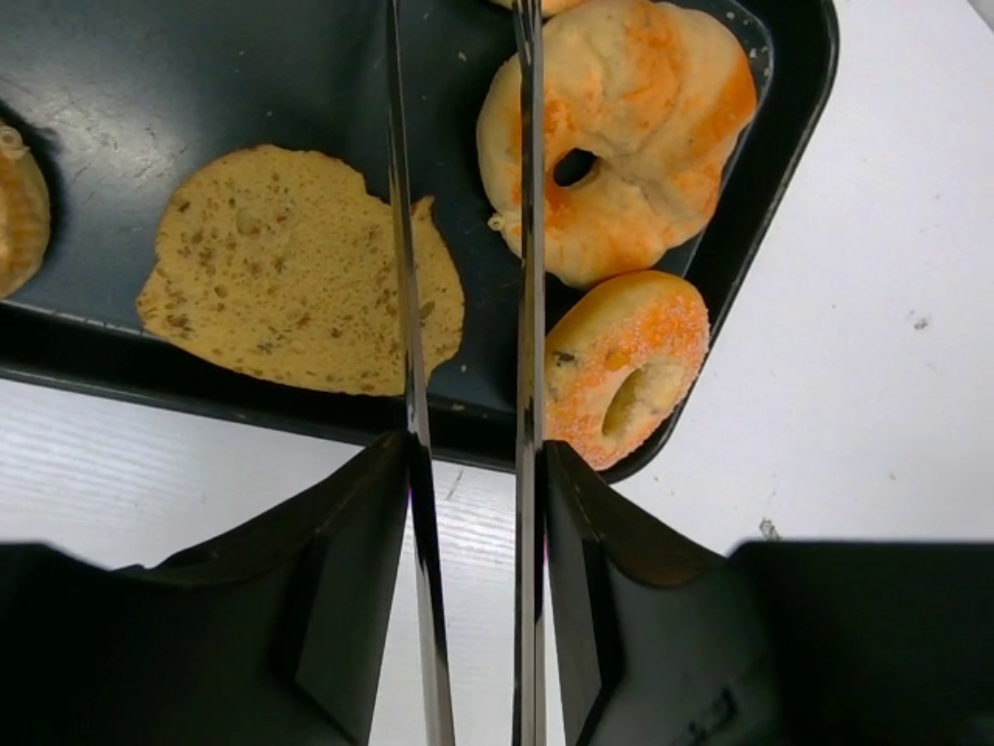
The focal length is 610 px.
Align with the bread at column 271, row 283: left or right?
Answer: left
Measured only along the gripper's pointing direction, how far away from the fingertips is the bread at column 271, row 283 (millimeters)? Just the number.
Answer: 73
